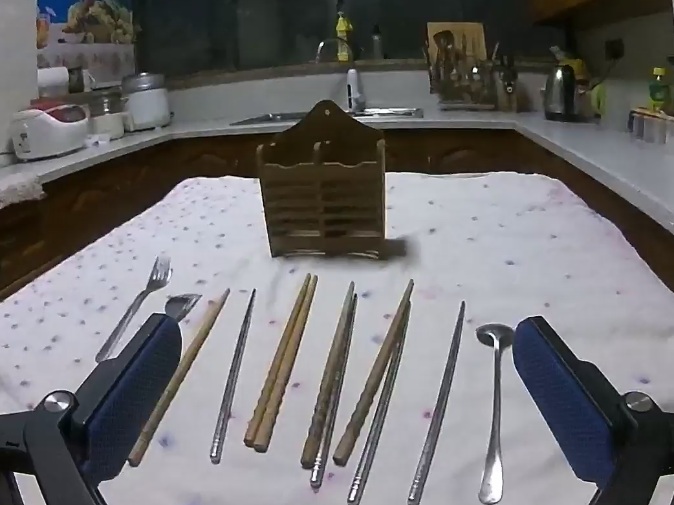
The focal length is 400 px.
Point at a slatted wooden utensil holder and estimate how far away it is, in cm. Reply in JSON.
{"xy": [323, 188], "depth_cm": 46.2}
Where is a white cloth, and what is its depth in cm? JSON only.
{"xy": [510, 244], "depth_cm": 48.1}
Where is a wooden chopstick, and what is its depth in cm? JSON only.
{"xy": [345, 448], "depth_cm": 21.2}
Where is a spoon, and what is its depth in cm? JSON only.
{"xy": [496, 337], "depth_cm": 30.4}
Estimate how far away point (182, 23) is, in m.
2.194
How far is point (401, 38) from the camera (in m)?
1.990
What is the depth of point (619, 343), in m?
0.264
